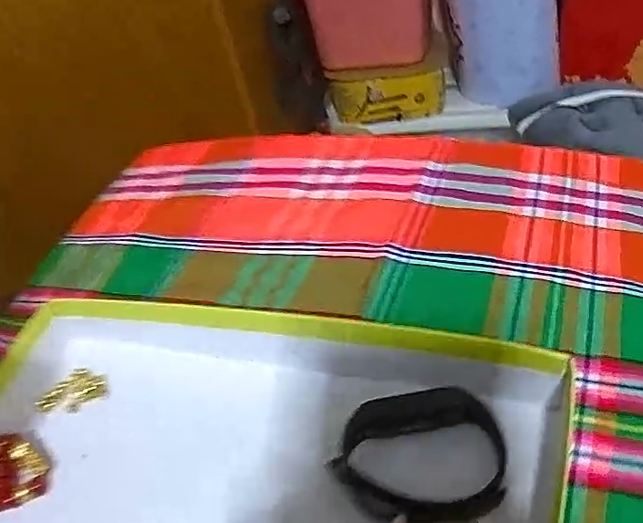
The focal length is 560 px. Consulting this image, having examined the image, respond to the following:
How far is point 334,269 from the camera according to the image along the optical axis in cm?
30.5

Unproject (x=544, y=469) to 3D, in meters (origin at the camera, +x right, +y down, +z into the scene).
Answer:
(0.084, 0.077, 0.189)

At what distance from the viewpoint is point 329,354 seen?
24.3 centimetres

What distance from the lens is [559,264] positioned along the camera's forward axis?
273 mm

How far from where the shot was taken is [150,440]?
0.246m

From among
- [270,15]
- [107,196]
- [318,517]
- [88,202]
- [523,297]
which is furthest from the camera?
[88,202]

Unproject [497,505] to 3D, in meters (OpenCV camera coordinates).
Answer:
(0.064, 0.087, 0.183)

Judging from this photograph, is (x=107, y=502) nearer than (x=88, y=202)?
Yes

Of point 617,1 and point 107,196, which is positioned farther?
point 617,1

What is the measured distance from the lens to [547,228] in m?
0.295

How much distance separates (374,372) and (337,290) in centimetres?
6.4

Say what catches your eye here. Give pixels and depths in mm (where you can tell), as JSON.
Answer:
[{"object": "red ornament", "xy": [4, 475], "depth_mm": 231}, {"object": "black band", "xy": [426, 454]}, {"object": "gold chain", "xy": [73, 392]}]

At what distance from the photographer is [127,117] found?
0.784 meters

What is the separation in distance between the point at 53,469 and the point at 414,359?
186mm

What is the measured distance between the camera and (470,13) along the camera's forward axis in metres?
0.877

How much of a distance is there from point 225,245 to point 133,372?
0.103 metres

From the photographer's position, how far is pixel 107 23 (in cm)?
68.0

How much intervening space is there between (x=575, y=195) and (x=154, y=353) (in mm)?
255
